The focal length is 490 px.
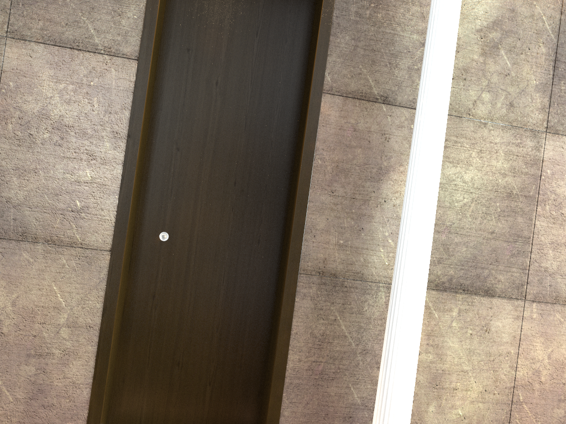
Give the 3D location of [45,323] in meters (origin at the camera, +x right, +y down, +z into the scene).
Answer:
(-1.21, 0.57, 2.49)

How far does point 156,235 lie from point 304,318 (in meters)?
0.96

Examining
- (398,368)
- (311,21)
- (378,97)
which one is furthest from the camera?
(311,21)

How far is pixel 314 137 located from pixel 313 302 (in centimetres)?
91

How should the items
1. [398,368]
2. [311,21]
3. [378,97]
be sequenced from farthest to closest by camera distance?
[311,21]
[378,97]
[398,368]

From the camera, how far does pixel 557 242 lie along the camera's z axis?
292 cm

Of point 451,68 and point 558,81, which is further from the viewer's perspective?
point 558,81

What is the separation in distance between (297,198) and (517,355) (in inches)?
63.5

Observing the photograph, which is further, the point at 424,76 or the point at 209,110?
the point at 209,110

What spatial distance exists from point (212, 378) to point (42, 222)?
127 cm

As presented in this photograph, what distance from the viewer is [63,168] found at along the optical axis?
2496 millimetres

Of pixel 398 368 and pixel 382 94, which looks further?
pixel 382 94

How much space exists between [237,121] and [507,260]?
1.78 meters

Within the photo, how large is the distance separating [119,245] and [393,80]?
5.72 ft

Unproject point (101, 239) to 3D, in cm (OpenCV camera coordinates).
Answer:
(-93, 14, 253)

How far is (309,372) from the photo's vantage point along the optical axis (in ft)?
8.85

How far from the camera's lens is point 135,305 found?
278cm

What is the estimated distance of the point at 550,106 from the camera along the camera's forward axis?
9.54 ft

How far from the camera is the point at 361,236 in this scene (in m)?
2.74

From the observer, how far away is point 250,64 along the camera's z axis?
287 centimetres

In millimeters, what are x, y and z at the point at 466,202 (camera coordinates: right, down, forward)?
(1058, -56, 2829)

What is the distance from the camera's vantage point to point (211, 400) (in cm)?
285

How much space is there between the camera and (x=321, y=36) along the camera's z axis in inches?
106
